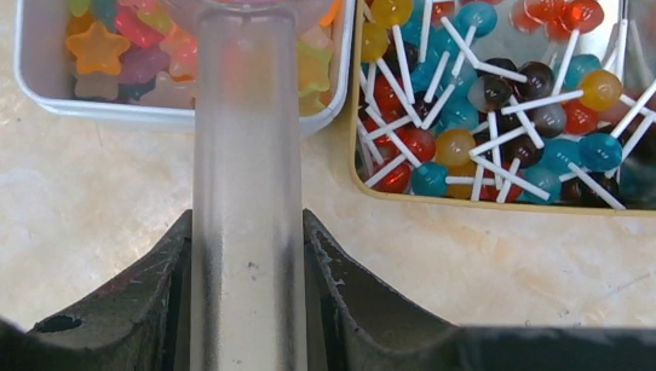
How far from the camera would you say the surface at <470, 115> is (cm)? Roughly 20.0 centimeters.
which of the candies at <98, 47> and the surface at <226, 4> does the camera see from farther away Probably the candies at <98, 47>.
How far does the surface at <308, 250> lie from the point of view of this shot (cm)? Looks like 11.4 centimeters.
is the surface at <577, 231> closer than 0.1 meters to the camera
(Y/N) N.
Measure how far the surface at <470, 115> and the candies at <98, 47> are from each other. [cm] Around 13.9 centimeters.
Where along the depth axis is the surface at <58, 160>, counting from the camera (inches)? Looks like 7.9 inches.
